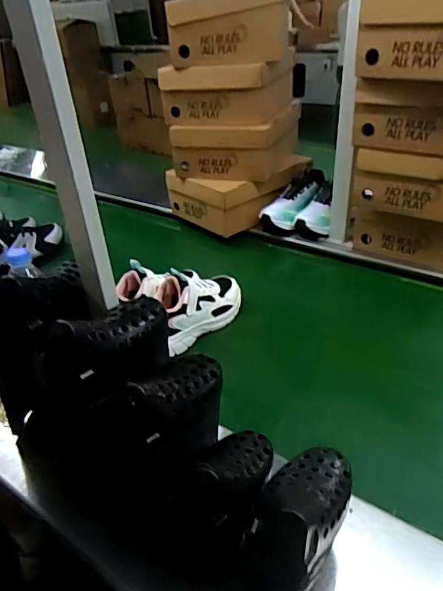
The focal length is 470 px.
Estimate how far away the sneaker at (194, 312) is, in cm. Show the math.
Edges: (173, 269), (173, 355)
True size across the view ≈ 16.0 cm
Size in the image = 355 - 269 = 86 px
Depth = focal length * true size / size in the image = 470 * 16.0 / 86 = 87.4 cm
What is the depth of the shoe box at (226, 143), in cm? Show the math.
Edges: (172, 165), (297, 138)
True size across the view ≈ 32.1 cm
Size in the image = sqrt((297 - 172)^2 + (165 - 138)^2) = 128 px
Depth = focal length * true size / size in the image = 470 * 32.1 / 128 = 117.9 cm
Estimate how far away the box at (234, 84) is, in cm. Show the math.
Edges: (161, 101), (292, 85)
True size across the view ≈ 31.6 cm
Size in the image = sqrt((292 - 161)^2 + (101 - 85)^2) = 132 px
Depth = focal length * true size / size in the image = 470 * 31.6 / 132 = 112.5 cm
